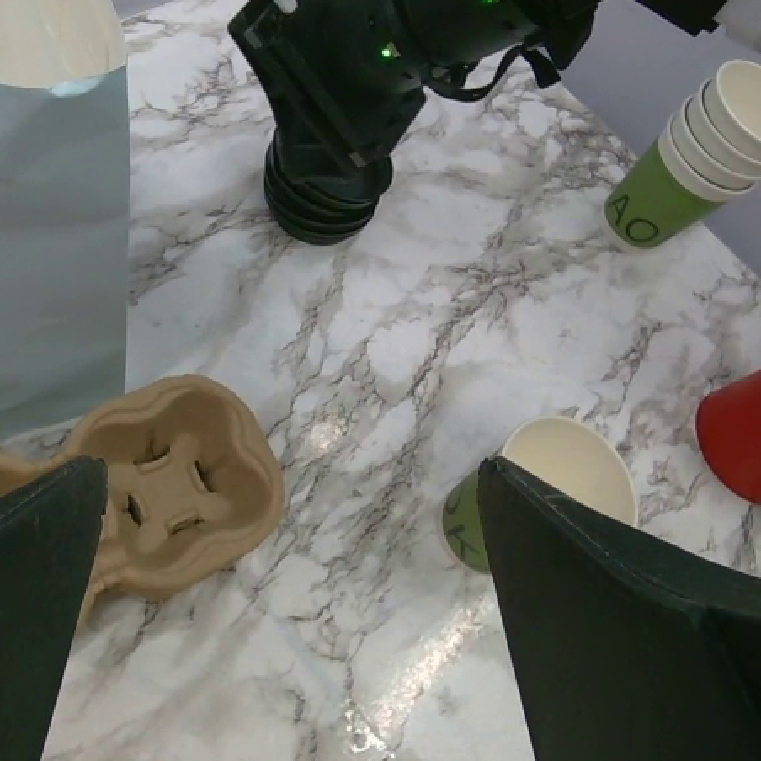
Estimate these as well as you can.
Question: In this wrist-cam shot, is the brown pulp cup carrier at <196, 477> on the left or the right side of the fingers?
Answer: Going by the photo, left.

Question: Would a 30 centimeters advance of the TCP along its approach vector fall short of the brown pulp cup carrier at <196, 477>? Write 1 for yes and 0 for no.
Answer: 0

